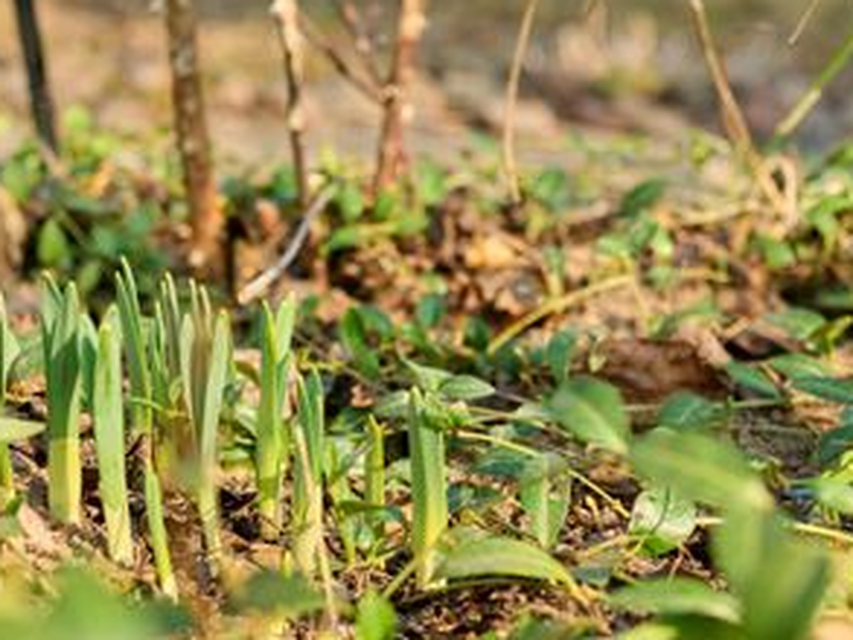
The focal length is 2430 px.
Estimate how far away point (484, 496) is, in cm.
75.9
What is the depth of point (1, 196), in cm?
103.2
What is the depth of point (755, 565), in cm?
57.1
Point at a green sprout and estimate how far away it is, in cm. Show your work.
Location: (147, 417)
Edges: (126, 263), (167, 597)
Size in pixels = sqrt((167 - 126)^2 + (597 - 263)^2) = 337 px
Real size: about 10.2 cm
Depth = focal length * real size / size in pixels = 2430 * 10.2 / 337 = 73.5 cm
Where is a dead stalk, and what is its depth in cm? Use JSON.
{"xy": [516, 80], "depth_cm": 109.5}
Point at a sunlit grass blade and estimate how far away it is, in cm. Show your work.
Location: (112, 440)
Edges: (109, 312), (117, 562)
Size in pixels = sqrt((117 - 109)^2 + (562 - 312)^2) = 250 px
Real size: about 7.3 cm
Depth = focal length * real size / size in pixels = 2430 * 7.3 / 250 = 71.0 cm
